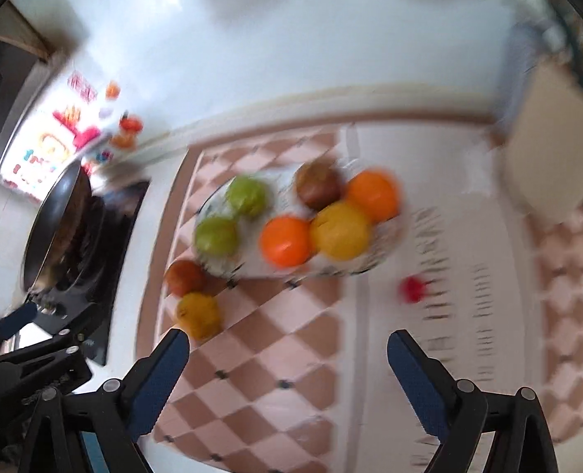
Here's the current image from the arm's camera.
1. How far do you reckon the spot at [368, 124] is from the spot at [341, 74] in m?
0.10 m
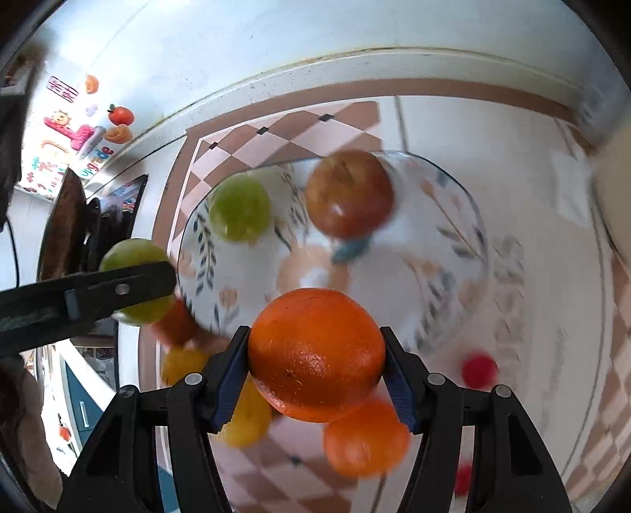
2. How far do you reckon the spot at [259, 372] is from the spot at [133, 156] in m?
0.54 m
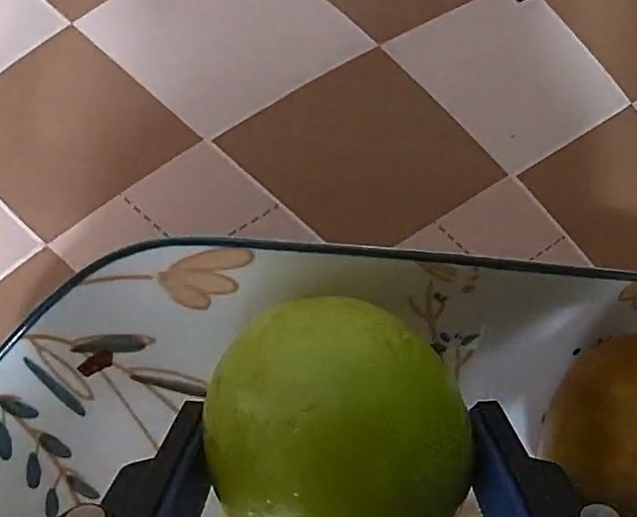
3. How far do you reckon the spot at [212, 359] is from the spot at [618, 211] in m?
0.13 m
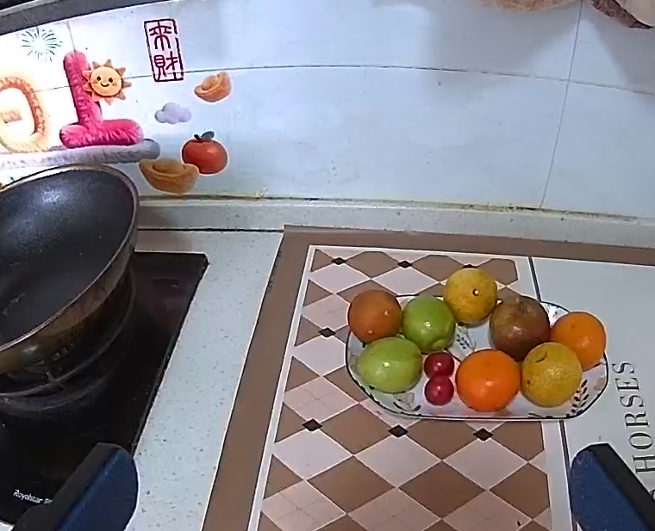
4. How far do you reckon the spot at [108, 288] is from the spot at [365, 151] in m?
0.35 m
